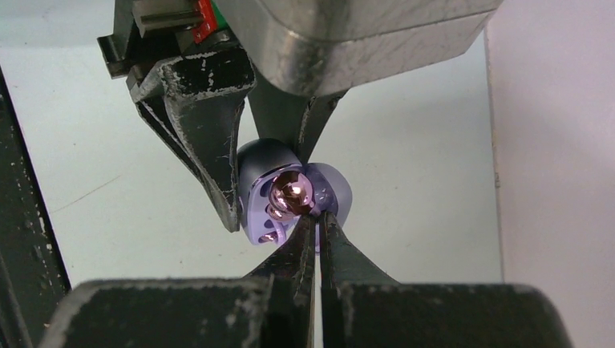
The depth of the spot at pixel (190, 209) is 43 centimeters.
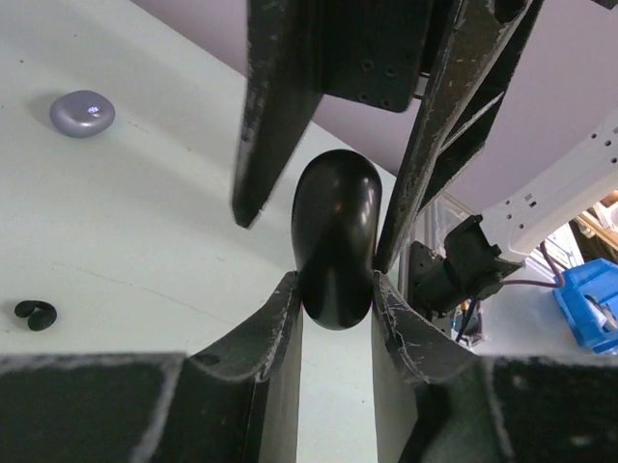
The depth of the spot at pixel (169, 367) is 4 centimeters.
